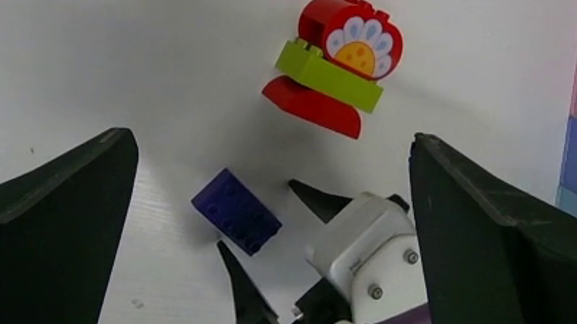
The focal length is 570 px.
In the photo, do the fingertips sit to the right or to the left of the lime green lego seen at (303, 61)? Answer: left
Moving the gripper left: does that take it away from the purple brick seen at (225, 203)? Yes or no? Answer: no
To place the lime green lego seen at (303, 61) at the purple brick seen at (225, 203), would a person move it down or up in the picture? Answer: down
